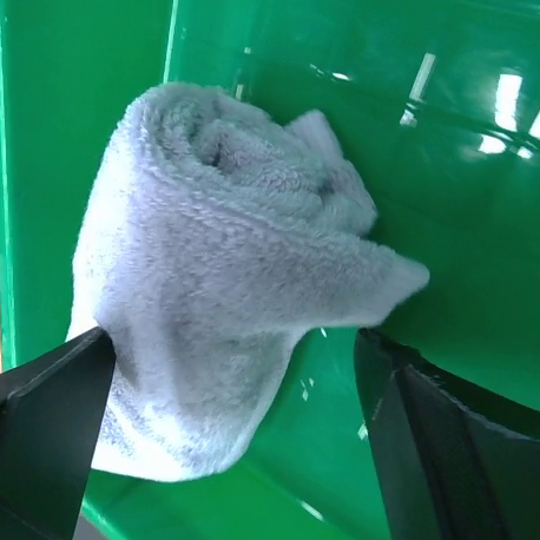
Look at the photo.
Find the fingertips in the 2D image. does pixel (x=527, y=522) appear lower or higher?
lower

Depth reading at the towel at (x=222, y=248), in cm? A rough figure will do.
11

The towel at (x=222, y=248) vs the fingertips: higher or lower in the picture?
higher

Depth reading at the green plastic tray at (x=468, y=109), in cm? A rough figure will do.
12

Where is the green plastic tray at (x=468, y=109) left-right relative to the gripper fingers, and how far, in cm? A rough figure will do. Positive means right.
6

